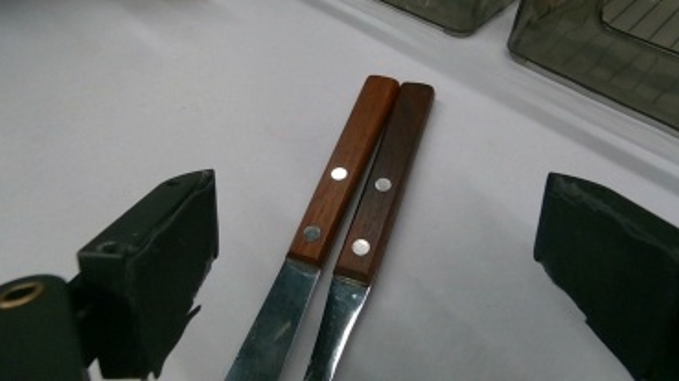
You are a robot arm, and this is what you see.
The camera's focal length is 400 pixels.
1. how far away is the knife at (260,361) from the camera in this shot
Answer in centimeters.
11.4 centimeters
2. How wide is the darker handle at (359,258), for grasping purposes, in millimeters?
14 millimeters
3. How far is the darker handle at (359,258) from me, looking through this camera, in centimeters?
12.9 centimeters
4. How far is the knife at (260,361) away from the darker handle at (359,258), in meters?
0.042 meters
